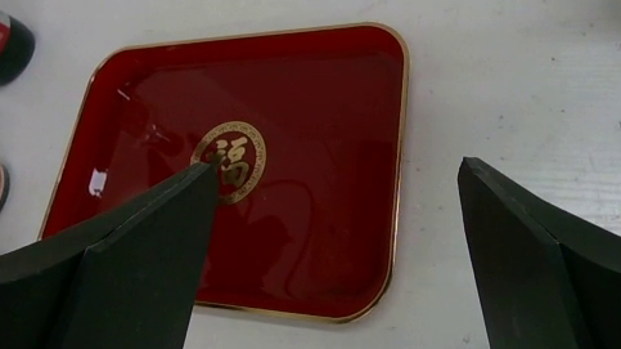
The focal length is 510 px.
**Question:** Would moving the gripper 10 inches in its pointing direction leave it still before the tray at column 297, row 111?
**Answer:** nope

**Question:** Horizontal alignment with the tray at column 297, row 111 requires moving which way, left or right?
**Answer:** left

